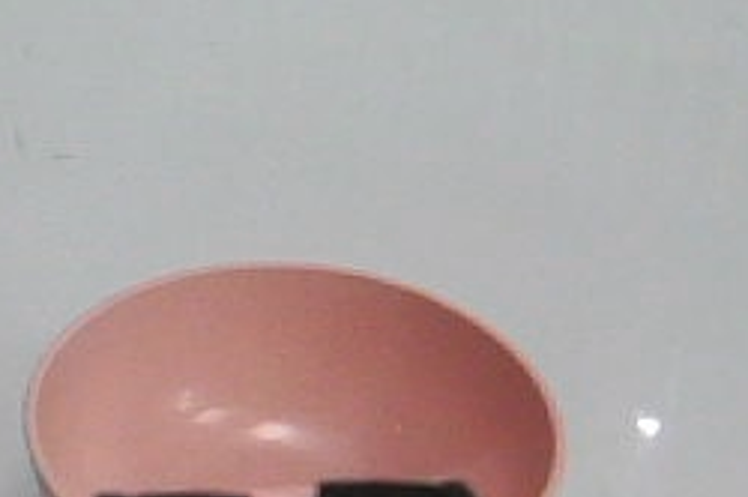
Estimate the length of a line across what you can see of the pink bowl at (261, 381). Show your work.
Actual span: about 13.1 cm
Edge pixels: (35, 463), (533, 376)
Span in pixels = sqrt((533 - 35)^2 + (463 - 376)^2) = 506 px
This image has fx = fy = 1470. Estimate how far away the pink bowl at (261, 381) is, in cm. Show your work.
Depth = focal length * actual span / span in pixels = 1470 * 13.1 / 506 = 38.1 cm
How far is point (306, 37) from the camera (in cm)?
72.4
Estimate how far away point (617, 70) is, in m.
0.709
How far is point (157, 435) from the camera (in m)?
0.417
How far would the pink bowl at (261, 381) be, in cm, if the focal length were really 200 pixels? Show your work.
Depth = focal length * actual span / span in pixels = 200 * 13.1 / 506 = 5.2 cm
